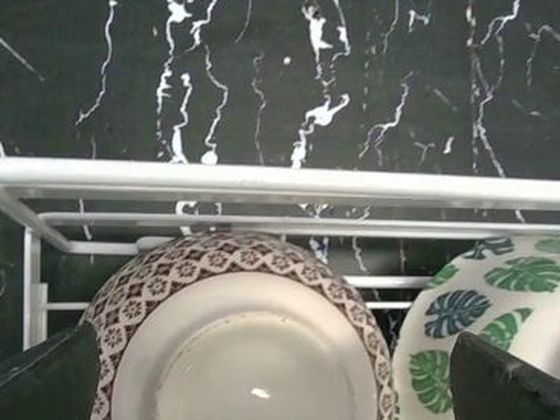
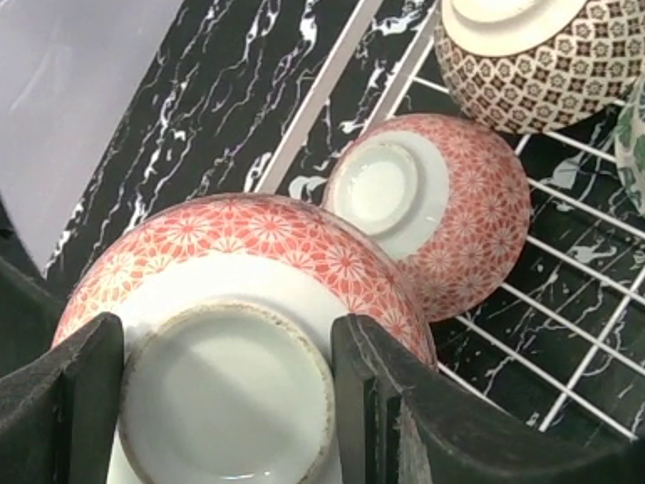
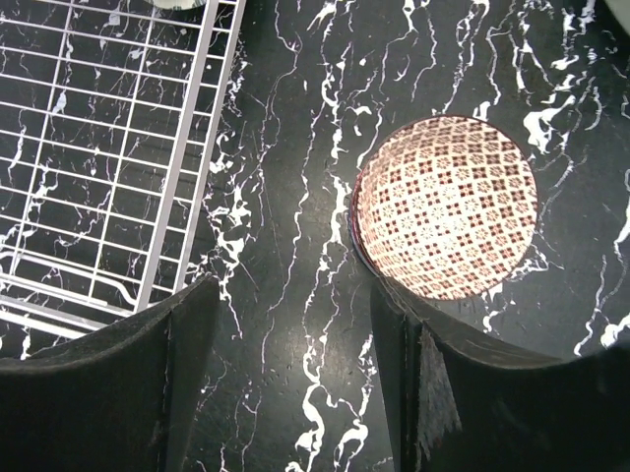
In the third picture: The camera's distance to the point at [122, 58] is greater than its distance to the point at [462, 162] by 135 millimeters.
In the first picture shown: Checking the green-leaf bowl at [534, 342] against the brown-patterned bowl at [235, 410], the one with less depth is the brown-patterned bowl.
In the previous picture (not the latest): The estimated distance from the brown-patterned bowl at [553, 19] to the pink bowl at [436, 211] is 100 millimeters.
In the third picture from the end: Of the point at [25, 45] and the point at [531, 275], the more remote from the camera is the point at [25, 45].
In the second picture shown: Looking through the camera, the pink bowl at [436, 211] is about 317 millimeters away.
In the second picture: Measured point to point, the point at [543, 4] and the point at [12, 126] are 506 millimeters apart.
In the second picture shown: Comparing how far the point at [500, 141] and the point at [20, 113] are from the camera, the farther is the point at [20, 113].
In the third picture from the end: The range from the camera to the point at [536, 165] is 296 millimeters.
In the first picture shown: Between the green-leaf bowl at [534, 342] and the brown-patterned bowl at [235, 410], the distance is 97 millimeters.
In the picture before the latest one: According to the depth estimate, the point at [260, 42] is 557 millimeters from the camera.
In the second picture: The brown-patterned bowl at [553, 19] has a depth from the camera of 304 millimeters.
